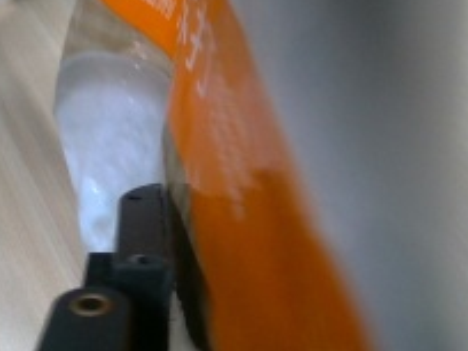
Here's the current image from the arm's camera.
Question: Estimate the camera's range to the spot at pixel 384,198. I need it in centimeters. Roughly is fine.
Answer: 20 cm

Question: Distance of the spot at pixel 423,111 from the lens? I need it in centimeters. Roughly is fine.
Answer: 22 cm

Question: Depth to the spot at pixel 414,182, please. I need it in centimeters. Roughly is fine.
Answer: 20 cm

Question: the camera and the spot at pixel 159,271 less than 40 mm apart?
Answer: no

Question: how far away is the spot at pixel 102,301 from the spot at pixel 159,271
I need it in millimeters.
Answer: 10 mm

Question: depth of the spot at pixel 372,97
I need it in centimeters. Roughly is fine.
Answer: 22 cm

